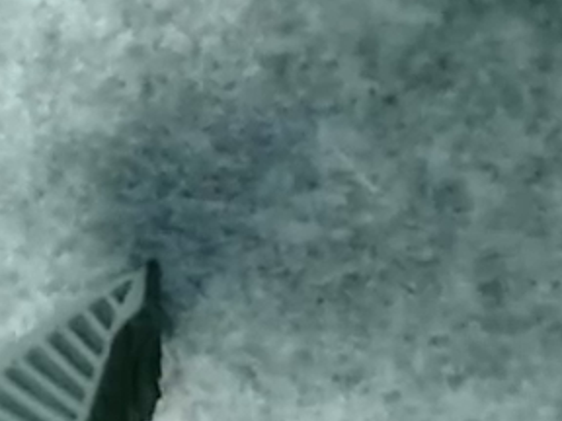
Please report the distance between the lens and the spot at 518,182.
It's roughly 12.4 centimeters from the lens.
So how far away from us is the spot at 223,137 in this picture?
Depth: 12.2 centimeters.
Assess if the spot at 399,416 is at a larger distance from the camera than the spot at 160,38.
Yes.
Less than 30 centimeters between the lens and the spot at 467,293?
Yes.
